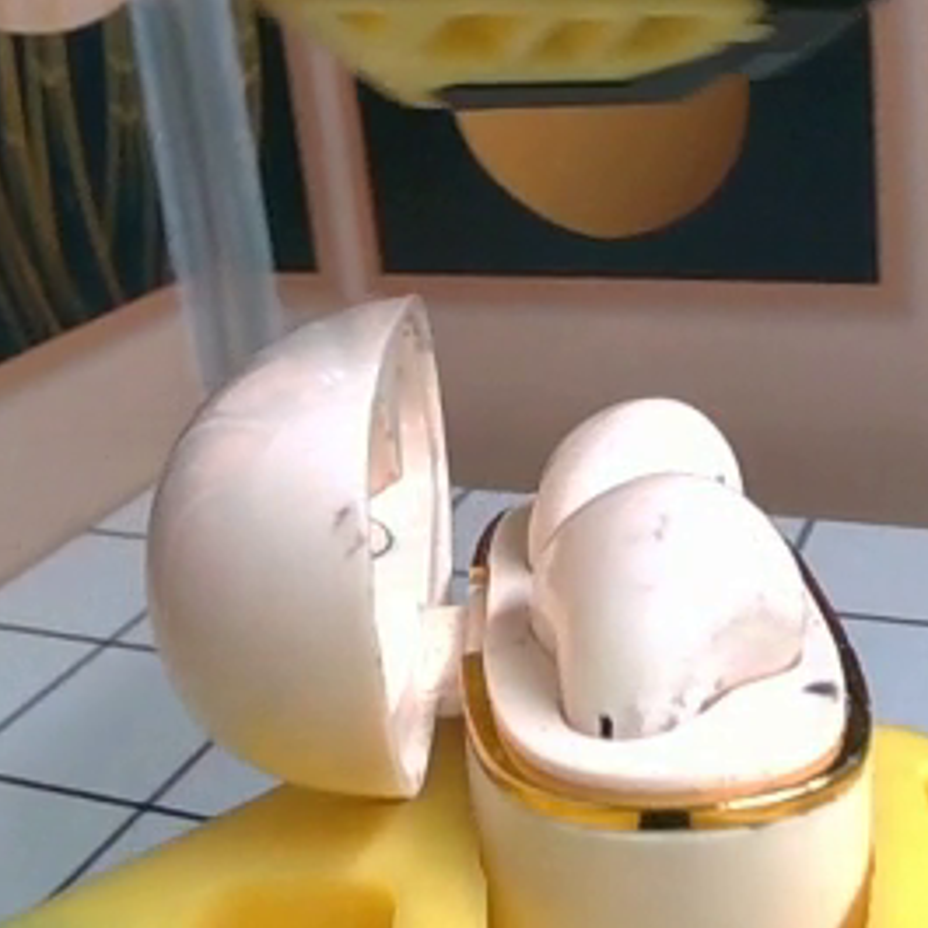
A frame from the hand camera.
Is it untrue that the lid is not left of the earbud at x=674, y=604? -> Yes
To check whether a tray fits between them, you run a ruler from the earbud at x=674, y=604 toward the lid. Which way in the picture does it point, left or right? -> Left
